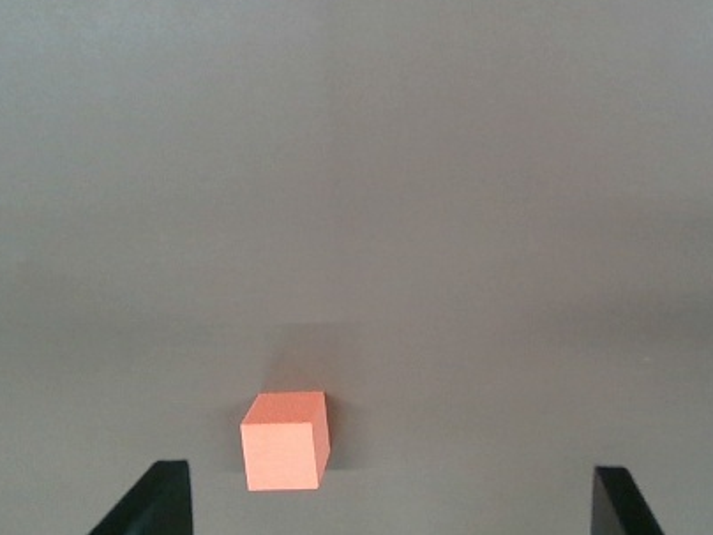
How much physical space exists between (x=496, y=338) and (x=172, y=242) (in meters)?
0.295

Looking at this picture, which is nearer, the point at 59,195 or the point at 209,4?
the point at 209,4

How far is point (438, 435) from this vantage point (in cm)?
63.6

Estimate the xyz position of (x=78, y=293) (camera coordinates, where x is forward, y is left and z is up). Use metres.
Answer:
(0.637, 0.242, -0.022)

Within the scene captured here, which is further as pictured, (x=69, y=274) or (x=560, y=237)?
(x=69, y=274)

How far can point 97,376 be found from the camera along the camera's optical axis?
658 millimetres

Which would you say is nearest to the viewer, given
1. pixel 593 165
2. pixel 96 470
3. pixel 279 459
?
pixel 593 165

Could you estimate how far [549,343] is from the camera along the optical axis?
1.961 ft

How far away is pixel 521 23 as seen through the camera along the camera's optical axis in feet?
1.720

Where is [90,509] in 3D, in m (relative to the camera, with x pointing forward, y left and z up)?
(0.701, 0.251, -0.230)

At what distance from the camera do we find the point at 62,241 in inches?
24.57

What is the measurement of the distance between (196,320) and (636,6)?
45.8 cm

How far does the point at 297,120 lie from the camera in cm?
56.9

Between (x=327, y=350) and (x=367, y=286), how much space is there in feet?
0.232

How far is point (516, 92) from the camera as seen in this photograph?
540 millimetres

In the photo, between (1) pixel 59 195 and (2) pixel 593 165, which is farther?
(1) pixel 59 195

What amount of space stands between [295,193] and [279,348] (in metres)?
0.143

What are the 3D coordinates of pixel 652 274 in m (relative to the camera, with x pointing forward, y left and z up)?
(0.568, -0.257, -0.007)

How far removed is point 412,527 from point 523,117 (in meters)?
0.401

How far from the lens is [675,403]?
60.0 centimetres

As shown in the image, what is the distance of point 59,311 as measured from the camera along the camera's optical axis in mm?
644

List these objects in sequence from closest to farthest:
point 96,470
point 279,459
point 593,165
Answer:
point 593,165, point 279,459, point 96,470

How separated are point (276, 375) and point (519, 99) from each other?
32.5 cm
